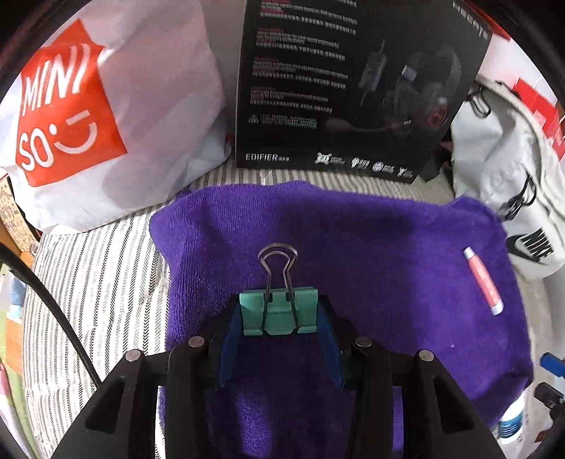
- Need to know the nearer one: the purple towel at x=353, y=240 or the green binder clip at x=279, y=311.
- The green binder clip is closest.
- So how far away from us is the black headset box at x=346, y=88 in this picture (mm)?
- Roughly 126 mm from the viewpoint.
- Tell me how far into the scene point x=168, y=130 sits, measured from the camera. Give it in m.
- Around 0.104 m.
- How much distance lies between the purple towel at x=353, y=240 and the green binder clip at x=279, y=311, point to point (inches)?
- Roughly 3.1 in.
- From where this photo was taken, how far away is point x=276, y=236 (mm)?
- 140 mm, roughly.
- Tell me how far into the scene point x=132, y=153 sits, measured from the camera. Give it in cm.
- Around 9.1 cm.
